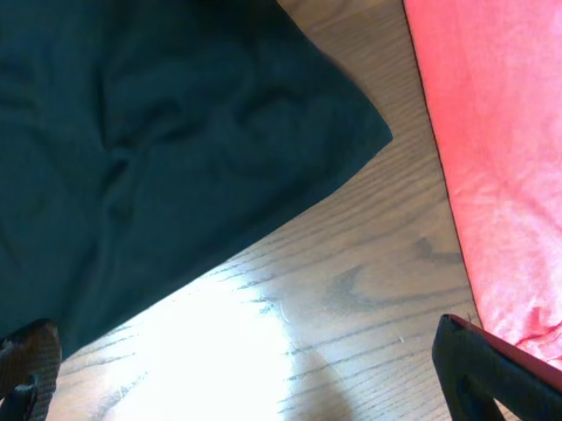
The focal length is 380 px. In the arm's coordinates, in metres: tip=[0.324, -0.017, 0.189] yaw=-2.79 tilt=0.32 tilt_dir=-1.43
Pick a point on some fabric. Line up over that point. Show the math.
Fabric: at (110, 133)
Where the gripper would land: (227, 224)
Gap right in the picture ≈ -0.085 m
Gap up in the picture ≈ 0.067 m
Picture right, in the arm's axes = (cos(yaw), sin(yaw)) = (cos(-2.79), sin(-2.79)) = (-0.939, -0.344)
Picture up, in the arm's axes = (-sin(yaw), cos(yaw)) = (0.344, -0.939)
Move = gap right · picture right + gap up · picture up = -0.085 · (-0.939, -0.344) + 0.067 · (0.344, -0.939) = (0.103, -0.034) m
Goal = tip + move = (0.324, -0.017) + (0.103, -0.034) = (0.427, -0.051) m
Distance to move = √(0.103² + (-0.034)²) = 0.108 m
Lined up already (within 0.02 m)? 0.108 ≥ 0.02, so no
